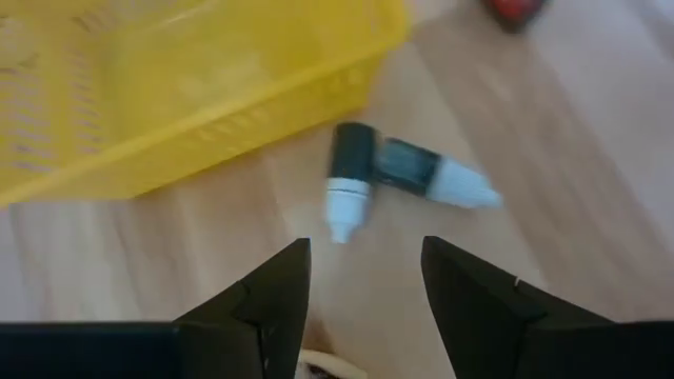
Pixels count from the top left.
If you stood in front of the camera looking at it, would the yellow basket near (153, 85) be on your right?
Yes.
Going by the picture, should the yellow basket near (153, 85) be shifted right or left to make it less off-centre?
Right.
